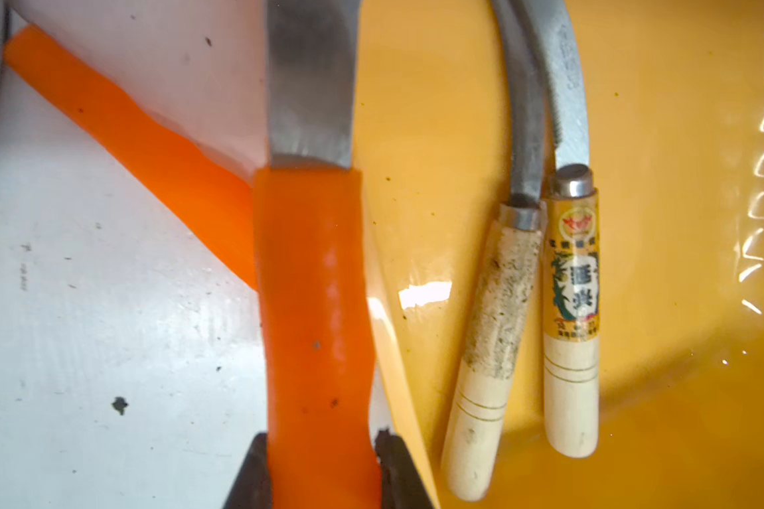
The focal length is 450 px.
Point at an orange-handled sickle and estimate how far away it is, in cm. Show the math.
Position in the image: (318, 345)
Endpoints: (269, 391), (371, 387)
Apparent size = sqrt((371 - 269)^2 + (391 - 387)^2) = 102 px
Real size ≈ 1.8 cm
Distance = focal length * real size / apparent size = 450 * 1.8 / 102 = 7.9 cm
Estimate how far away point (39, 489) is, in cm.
19.0
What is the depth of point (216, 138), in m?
0.170
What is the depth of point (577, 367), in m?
0.208
